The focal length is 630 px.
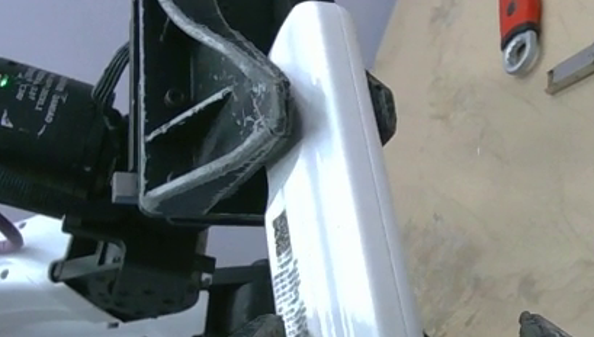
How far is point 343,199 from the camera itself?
0.141 m

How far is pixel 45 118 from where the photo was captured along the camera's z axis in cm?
29.4

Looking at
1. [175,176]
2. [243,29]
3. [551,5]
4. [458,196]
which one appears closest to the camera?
[175,176]

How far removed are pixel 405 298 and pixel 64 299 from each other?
0.298m

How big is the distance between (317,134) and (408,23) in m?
0.550

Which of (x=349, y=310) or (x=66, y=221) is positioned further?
(x=66, y=221)

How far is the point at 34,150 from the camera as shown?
0.962 feet

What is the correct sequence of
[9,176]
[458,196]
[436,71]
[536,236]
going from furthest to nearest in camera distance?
[436,71]
[458,196]
[536,236]
[9,176]

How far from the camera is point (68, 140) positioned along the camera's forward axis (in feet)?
0.970

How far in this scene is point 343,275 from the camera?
0.443 feet

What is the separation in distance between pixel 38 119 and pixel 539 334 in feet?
0.791

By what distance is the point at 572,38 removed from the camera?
40.1cm

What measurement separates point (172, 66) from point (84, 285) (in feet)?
0.587

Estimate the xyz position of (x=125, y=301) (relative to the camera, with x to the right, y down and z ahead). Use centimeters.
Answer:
(-9.3, 7.4, 36.5)

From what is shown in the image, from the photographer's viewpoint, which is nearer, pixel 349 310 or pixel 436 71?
pixel 349 310

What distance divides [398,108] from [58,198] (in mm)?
392

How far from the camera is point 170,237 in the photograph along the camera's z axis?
344mm

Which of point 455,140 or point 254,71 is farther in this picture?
point 455,140

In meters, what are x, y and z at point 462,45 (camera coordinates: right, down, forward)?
(0.145, -0.107, 0.544)

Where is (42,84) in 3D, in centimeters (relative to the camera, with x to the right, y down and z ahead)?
(-10.8, -3.5, 29.8)

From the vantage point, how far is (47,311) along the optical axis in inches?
15.86

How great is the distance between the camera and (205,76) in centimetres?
21.6
